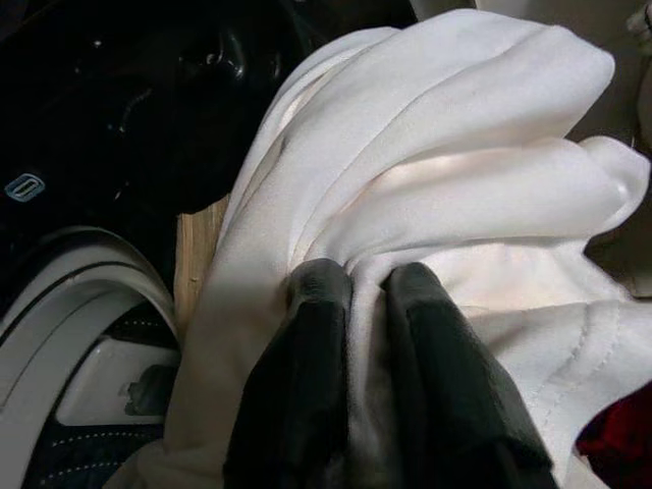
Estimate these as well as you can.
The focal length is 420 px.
The z-distance from the camera to point (x=347, y=311) is 0.083 m.
The z-distance from the camera to the white garment at (x=448, y=173) is 0.111 m.
The z-distance from the camera to point (x=483, y=254) is 0.109 m.
The z-distance from the camera to point (x=604, y=321) is 0.078 m.
The z-distance from the camera to point (x=62, y=386) is 0.454 m.
The z-distance from the camera to point (x=540, y=412) is 0.078 m.
Seen from the camera, point (x=282, y=106) lies at a depth of 0.149 m.
